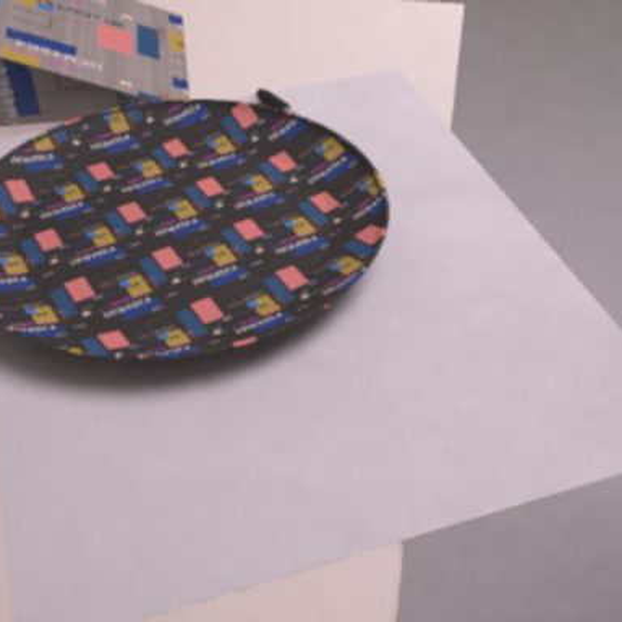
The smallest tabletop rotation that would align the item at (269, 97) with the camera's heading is 36 deg.
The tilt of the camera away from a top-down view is 48 deg.
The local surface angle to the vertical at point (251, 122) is 67 deg.
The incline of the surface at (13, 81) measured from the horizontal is 90 deg.
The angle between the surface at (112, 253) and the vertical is 90 deg.
